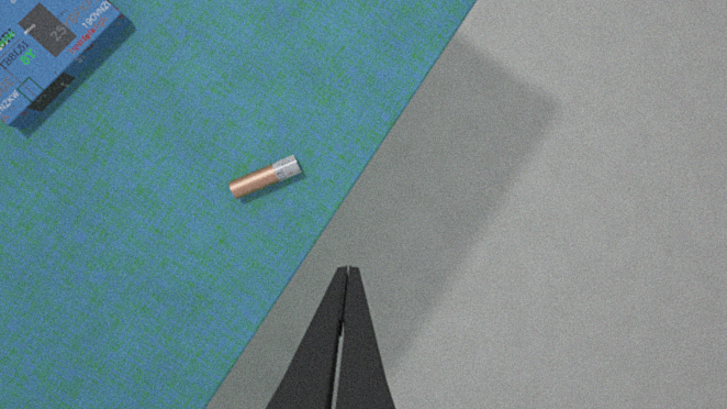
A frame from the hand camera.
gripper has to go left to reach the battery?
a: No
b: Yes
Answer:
b
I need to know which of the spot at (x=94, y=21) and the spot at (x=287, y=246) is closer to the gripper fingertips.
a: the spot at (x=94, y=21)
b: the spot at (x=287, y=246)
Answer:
b
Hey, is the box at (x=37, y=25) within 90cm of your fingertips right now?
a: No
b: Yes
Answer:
b
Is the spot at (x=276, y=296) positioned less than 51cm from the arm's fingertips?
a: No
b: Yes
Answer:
b
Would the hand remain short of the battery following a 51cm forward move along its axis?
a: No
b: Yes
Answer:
a
